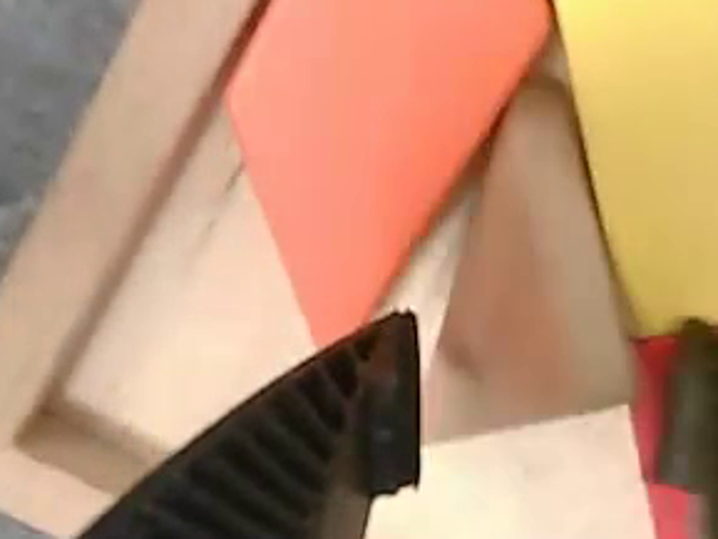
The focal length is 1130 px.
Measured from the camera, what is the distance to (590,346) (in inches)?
4.28

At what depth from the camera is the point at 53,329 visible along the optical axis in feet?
0.458

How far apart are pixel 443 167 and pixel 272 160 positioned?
1.9 cm

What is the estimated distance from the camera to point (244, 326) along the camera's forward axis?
0.464 feet

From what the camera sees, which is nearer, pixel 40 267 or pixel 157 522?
pixel 157 522

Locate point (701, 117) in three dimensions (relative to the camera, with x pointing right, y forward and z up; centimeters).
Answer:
(3.6, 11.4, 1.6)

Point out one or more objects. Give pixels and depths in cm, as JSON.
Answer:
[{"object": "square wooden tray", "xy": [170, 115], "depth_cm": 12.4}, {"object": "orange parallelogram", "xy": [401, 26], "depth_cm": 11.6}, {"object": "tan triangle", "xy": [530, 254], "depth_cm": 11.4}]

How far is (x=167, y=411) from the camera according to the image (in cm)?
14.9

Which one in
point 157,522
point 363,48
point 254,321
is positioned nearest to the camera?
point 157,522

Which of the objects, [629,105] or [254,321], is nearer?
[629,105]

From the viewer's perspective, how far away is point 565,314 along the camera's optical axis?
0.110 metres

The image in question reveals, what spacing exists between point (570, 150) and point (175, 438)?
0.066 meters

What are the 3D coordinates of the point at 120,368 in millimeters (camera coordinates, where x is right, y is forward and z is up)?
(-30, 147, -12)

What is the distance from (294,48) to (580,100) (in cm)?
3.1

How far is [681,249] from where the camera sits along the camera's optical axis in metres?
0.121

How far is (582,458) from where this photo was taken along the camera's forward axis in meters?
0.144

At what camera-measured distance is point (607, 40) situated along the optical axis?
0.368ft

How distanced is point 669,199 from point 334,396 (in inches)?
1.63
